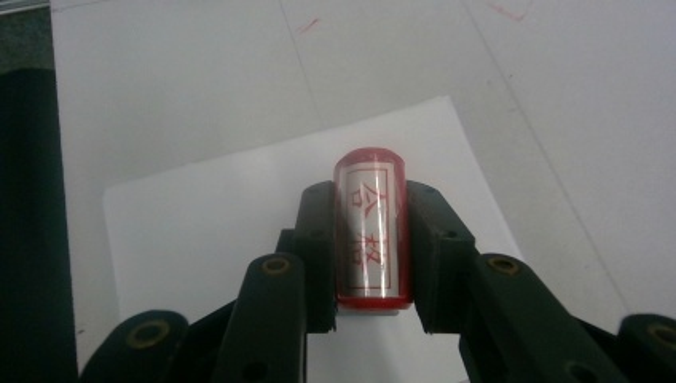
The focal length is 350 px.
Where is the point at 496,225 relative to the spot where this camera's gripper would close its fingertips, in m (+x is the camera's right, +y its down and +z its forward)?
(0.056, 0.005, 0.027)

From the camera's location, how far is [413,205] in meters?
0.092

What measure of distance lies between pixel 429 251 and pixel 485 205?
0.076m

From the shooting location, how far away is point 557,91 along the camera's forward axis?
164 mm

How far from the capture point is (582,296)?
0.442ft

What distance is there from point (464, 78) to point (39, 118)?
8.44 inches

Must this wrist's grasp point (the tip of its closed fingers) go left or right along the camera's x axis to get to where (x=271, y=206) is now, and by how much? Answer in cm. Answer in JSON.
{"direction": "left", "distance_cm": 3.5}

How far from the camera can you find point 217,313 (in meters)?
0.069

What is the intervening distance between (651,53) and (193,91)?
0.740 ft

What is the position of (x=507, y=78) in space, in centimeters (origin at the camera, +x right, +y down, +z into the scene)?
(8.2, -5.4, 16.5)

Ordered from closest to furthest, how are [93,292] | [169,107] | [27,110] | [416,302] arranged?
1. [416,302]
2. [93,292]
3. [169,107]
4. [27,110]

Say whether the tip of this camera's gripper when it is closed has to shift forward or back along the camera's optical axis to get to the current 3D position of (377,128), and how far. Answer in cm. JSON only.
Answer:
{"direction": "forward", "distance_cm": 3.9}

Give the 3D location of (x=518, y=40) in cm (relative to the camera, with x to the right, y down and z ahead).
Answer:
(9.2, -7.6, 17.3)

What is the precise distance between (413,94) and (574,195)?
0.082 meters

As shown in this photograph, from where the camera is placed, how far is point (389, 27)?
0.565 ft

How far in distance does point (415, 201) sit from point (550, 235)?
8.4cm

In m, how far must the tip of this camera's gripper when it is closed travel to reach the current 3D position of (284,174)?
0.046

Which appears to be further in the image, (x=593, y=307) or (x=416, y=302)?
(x=593, y=307)

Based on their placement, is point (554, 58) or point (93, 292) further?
point (554, 58)

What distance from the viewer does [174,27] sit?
166 mm

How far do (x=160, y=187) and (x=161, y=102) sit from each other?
4.1 cm

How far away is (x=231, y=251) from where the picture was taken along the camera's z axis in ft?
0.436

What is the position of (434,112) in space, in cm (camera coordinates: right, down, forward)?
(4.4, -3.6, 15.5)

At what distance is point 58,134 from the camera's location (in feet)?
0.550

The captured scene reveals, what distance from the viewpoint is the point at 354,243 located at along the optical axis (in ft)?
0.297

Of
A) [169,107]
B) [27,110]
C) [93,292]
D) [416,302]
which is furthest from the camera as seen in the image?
[27,110]

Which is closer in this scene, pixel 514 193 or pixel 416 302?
pixel 416 302
